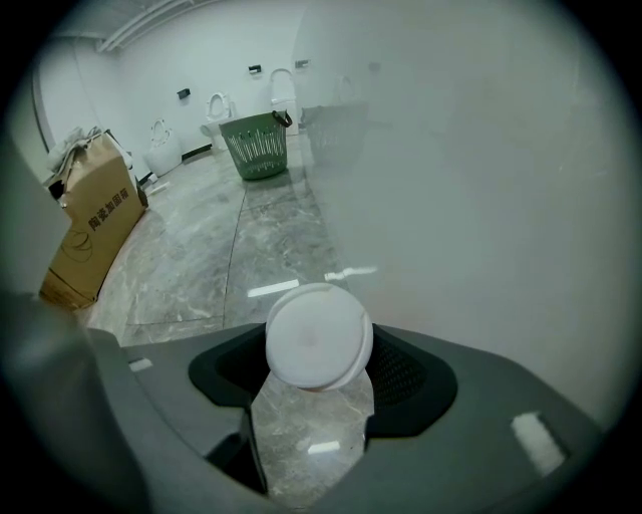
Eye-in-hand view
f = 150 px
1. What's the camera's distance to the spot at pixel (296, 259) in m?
About 0.371 meters from the camera.
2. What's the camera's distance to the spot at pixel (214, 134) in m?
About 1.282 meters from the camera.
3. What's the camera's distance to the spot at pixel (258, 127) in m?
About 0.514 meters from the camera.
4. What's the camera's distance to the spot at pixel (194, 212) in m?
About 0.559 meters from the camera.
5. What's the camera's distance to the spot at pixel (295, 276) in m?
About 0.339 meters from the camera.
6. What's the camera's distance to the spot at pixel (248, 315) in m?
About 0.280 meters from the camera.
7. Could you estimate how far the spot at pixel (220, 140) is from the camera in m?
About 1.391 meters.
